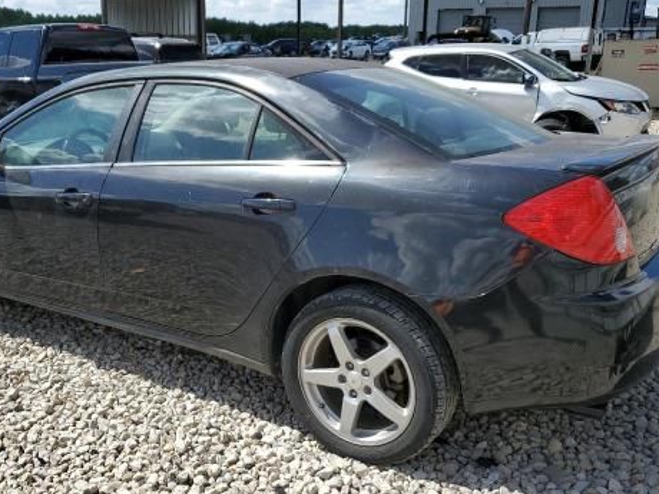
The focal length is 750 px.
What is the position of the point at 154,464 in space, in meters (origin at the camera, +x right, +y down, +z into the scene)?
(-0.71, 0.88, 2.99)

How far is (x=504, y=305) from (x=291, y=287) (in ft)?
2.77

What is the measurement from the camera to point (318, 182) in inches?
115

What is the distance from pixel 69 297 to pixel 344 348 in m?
1.67

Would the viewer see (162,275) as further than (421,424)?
Yes

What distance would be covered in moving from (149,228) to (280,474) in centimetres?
125

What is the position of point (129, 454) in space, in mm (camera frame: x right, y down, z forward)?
(-832, 865, 3064)

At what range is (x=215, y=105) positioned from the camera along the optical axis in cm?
335

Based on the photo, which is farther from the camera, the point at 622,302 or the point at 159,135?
the point at 159,135

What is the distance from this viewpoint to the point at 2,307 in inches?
185

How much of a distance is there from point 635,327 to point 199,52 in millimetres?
19303

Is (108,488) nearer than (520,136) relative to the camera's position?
Yes

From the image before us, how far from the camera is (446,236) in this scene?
2.66 meters

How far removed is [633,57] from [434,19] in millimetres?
37145

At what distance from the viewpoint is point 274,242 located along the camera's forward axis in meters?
3.00

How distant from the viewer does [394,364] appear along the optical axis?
287 cm

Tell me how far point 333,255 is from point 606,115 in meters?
8.75

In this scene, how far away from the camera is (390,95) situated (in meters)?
3.35

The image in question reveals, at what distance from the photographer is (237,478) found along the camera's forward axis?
9.54 ft

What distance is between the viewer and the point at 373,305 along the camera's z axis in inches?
110

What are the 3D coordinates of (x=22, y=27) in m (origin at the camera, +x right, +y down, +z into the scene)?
(-4.25, -3.03, 10.11)
